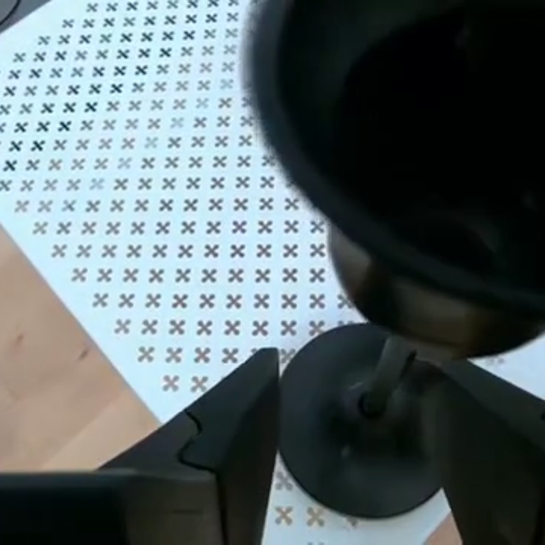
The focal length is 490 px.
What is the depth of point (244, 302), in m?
0.202
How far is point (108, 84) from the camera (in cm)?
24.9
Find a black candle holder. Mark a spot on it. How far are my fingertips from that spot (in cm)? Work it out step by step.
Where the fingertips would meet: pixel (343, 363), depth ≈ 11.0 cm
Black candle holder: pixel (362, 424), depth ≈ 16.5 cm
Ahead = object depth - fingertip depth = 16.5 - 11.0 = 5.5 cm
Right of the fingertips ≈ 1.2 cm
Down from the fingertips ≈ 3.0 cm
Total distance = sqrt(ahead^2 + right^2 + down^2) = sqrt(5.5^2 + 1.2^2 + 3.0^2) = 6.4 cm
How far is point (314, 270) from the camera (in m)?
0.206
